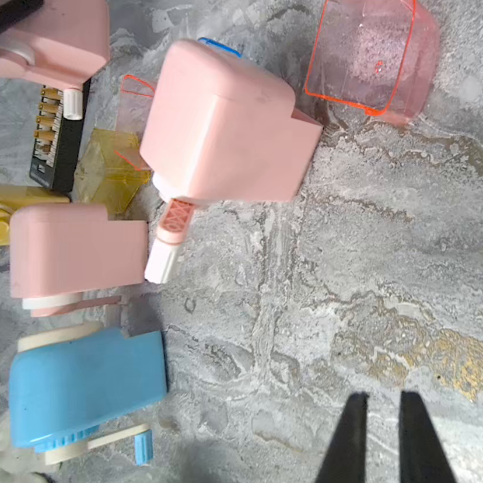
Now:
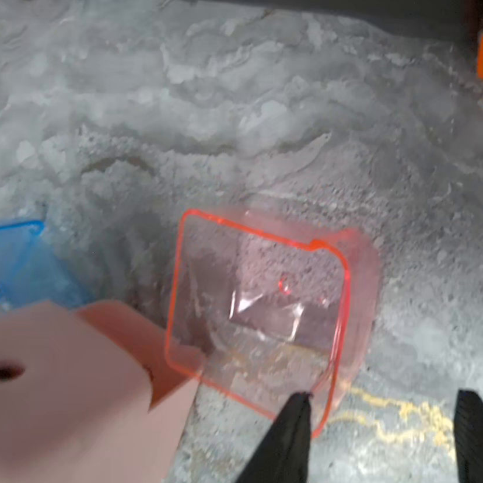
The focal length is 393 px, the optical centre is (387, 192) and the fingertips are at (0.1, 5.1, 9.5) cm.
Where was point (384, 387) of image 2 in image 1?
[435, 130]
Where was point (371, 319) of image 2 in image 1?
[431, 82]
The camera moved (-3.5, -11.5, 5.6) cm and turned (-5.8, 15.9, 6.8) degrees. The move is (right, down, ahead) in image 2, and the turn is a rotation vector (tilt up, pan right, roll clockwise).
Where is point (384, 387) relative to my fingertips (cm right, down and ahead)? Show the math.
Same point in image 1: (435, 130)
Lens distortion: small
Corrected for the turn = (435, 130) rotated by (5.8, -15.9, -6.8) degrees = (315, 89)
Parallax in y = 89 - 387 = -298 px
Pixels from centre = 89 - 192 = -103 px
Depth = (focal length * move down - pixels from centre * move ahead) / parallax = (393 * (-11.5) - (-103) * 5.6) / (-298) = (-4519.5 - (-576.8)) / (-298) = -3942.7 / (-298) = 13.2 cm
Right of the camera: about -0.1 cm
Down from the camera: about 6.1 cm
Offset = (right, down, depth) - fingertips = (-0.1, 6.1, 13.2) - (0.1, 5.1, 9.5) = (-0.2, 1.0, 3.7) cm
If I closed now, would that point be between the fingertips? no
